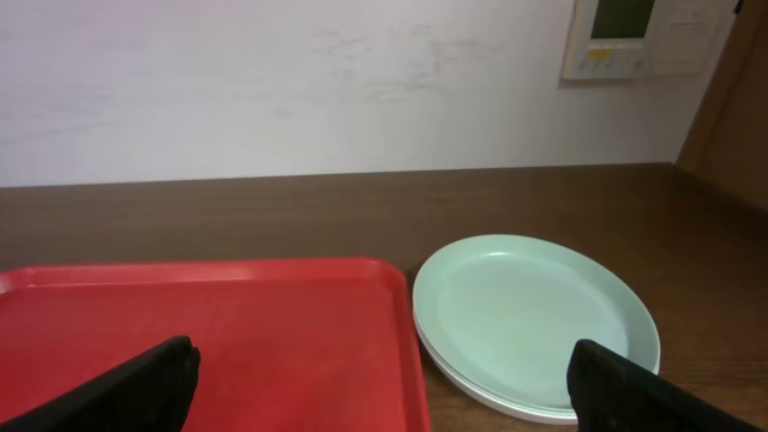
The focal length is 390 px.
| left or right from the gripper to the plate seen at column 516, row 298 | Right |
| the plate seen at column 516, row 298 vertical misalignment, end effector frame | Down: 14cm |
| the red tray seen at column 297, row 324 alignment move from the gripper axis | Left: 7cm / down: 15cm |
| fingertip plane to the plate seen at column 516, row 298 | 22cm |
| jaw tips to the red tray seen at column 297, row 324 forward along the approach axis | 19cm |
